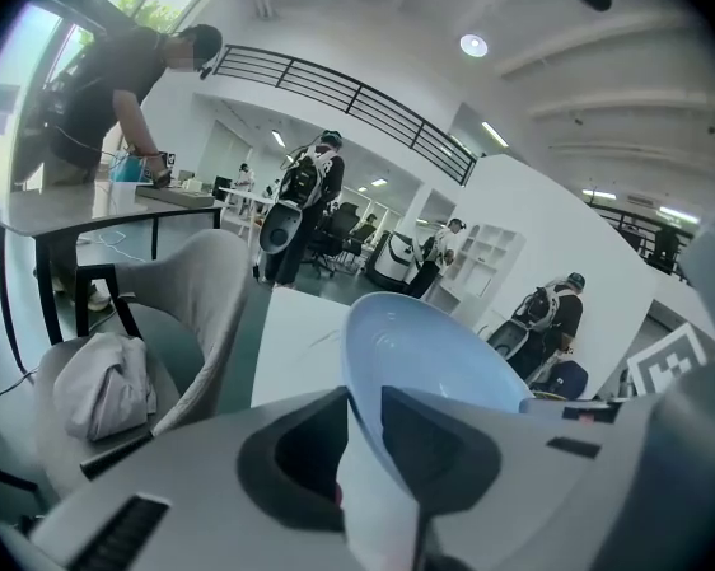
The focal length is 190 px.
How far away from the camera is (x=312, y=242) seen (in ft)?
8.091

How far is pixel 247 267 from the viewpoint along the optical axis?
316 millimetres

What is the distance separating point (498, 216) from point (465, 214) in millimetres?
882

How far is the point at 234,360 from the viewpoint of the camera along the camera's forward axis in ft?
3.289

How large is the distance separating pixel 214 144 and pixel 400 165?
15.800 feet

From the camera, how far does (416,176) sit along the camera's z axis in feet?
12.011

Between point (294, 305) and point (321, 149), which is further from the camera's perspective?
point (321, 149)

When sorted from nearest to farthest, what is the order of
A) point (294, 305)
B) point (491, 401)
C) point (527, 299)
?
point (491, 401)
point (294, 305)
point (527, 299)

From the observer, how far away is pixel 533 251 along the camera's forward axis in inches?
83.25

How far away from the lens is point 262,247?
4.983ft

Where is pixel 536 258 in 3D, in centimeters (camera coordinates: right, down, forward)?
(243.4, -39.7, 206.2)

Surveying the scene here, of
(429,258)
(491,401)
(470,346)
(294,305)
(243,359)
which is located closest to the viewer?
(491,401)

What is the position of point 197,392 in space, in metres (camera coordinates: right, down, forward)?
(-0.217, 0.142, 0.195)

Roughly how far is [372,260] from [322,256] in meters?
1.263

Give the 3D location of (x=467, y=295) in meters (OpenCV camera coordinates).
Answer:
(1.521, 0.130, 2.445)

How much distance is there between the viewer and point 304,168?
4.570 feet

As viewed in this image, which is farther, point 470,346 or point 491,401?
point 470,346

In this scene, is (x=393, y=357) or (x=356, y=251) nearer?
(x=393, y=357)

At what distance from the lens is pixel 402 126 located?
11.100 feet

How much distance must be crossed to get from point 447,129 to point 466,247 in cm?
294.6

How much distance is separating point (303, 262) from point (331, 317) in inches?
100.44

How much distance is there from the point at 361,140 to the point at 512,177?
9.370 ft

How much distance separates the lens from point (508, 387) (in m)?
0.140
